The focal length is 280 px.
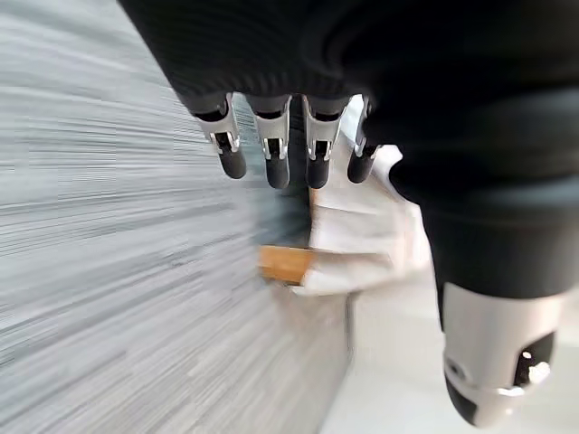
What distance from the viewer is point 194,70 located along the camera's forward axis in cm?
7.5

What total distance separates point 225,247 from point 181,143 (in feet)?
1.042

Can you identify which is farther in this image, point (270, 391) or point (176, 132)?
point (270, 391)

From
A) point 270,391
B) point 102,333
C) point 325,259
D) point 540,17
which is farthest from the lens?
point 270,391

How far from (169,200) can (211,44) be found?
68.6 centimetres

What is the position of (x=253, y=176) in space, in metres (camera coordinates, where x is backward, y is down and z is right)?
(-0.961, -0.192, -0.143)

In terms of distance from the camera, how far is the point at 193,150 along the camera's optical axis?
739 mm

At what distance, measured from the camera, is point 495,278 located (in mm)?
71

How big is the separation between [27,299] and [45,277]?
42mm

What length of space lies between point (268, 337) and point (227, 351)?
0.235 meters

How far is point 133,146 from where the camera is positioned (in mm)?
605

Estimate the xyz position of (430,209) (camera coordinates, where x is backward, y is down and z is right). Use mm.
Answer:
(-72, -6, 34)

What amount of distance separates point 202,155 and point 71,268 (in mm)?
403

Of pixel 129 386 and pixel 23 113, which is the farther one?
pixel 129 386

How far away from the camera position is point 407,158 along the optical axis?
0.072 meters

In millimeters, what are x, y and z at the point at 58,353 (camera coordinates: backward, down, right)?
(-510, 216, -428)

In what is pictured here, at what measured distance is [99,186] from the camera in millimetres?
554

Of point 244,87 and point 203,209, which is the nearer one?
point 244,87

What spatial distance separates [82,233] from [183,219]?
0.739ft

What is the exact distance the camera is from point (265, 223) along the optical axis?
1034 millimetres

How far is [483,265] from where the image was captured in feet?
0.233

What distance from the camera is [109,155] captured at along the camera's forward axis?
56.4 centimetres

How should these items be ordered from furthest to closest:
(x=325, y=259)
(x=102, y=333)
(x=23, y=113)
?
1. (x=325, y=259)
2. (x=102, y=333)
3. (x=23, y=113)
